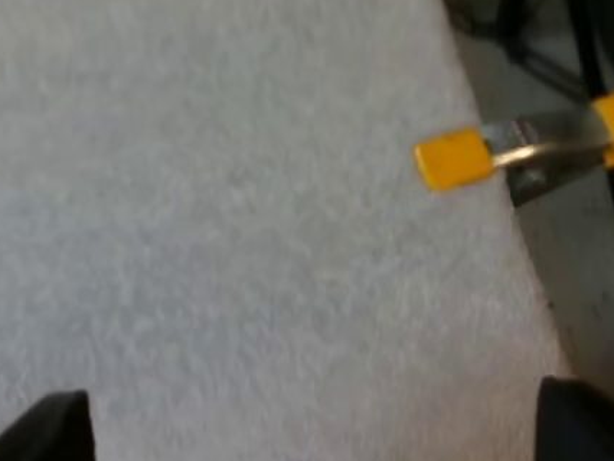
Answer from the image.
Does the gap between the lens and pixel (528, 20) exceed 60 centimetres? Yes
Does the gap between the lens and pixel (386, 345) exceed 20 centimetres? Yes
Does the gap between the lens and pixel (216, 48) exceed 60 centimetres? No
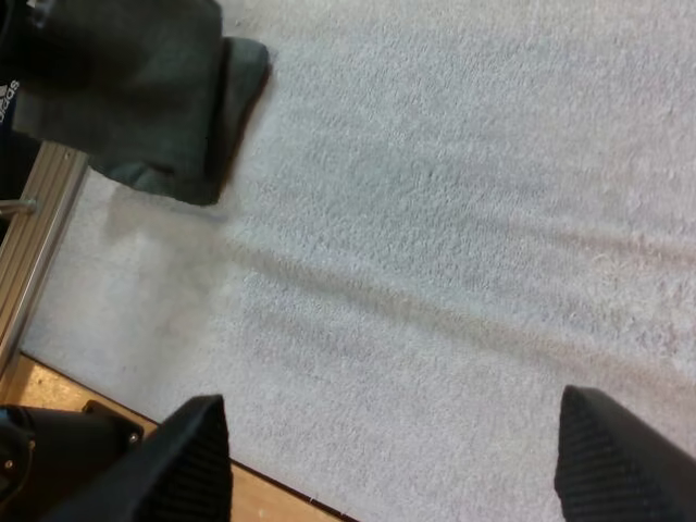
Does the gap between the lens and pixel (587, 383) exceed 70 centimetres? No
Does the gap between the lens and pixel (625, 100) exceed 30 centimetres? Yes
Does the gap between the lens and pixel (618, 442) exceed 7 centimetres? Yes
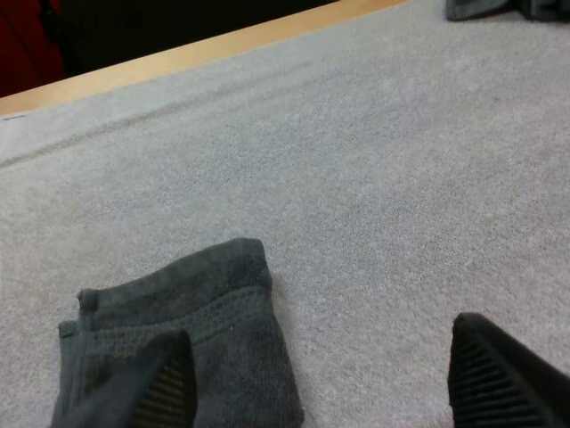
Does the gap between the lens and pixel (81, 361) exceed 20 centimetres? Yes
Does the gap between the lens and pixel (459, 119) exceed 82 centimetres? No
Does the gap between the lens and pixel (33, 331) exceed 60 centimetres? No
